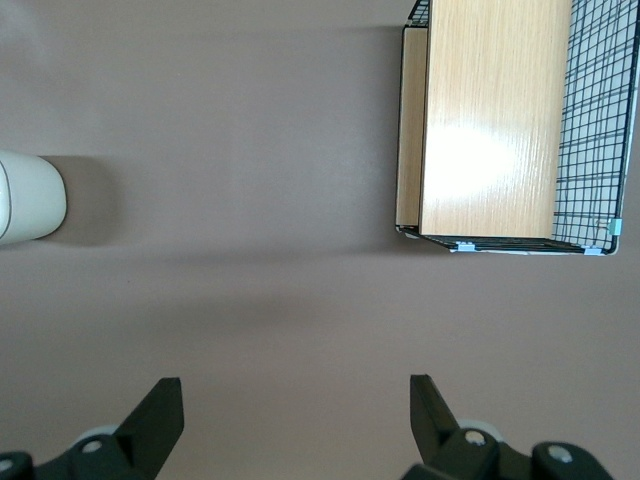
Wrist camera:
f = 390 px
What distance separates point column 436, row 79 from the camera? Measure in centimeters. Format: JSON
Answer:
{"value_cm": 42.3}
what's the real distance point column 449, row 164 to the trash can seen at column 29, row 196
Measure in centimeters. Format: JSON
Answer:
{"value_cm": 53.5}
is point column 3, row 368 nearer to camera compared to the trash can seen at column 29, row 196
Format: JSON
Answer:
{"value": false}
What distance is point column 57, row 317 from the camera at? Measure in centimeters. Format: JSON
Answer:
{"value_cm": 61.0}
Give me the range from the camera to point column 347, row 386. Measure in centimeters. Format: JSON
Answer:
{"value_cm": 62.7}
